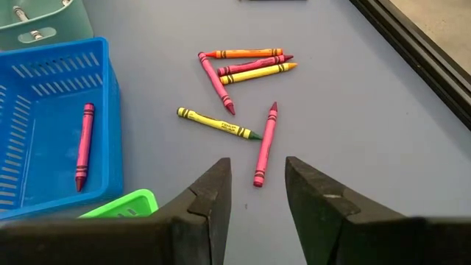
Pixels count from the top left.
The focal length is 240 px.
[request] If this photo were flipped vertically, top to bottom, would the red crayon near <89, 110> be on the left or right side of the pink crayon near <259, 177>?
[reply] left
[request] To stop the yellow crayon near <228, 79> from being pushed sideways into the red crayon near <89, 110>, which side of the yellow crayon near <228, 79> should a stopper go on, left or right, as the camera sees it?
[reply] left
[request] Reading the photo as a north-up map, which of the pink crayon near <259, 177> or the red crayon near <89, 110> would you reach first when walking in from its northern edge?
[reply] the red crayon
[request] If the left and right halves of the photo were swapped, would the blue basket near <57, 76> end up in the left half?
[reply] no
